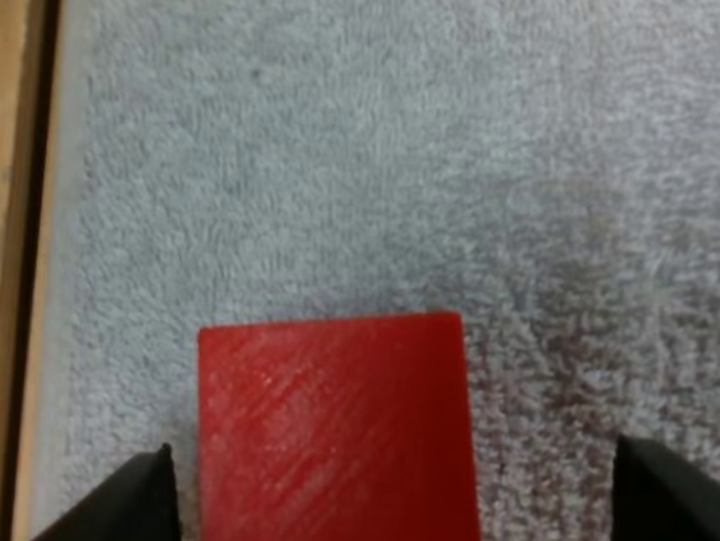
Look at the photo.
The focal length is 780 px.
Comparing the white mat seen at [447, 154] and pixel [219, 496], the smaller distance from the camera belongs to pixel [219, 496].
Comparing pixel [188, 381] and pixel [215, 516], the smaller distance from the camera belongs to pixel [215, 516].
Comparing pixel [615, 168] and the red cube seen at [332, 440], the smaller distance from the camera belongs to the red cube seen at [332, 440].
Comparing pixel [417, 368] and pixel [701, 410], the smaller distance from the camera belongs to pixel [417, 368].
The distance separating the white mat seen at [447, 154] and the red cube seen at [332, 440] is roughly 7.1cm.
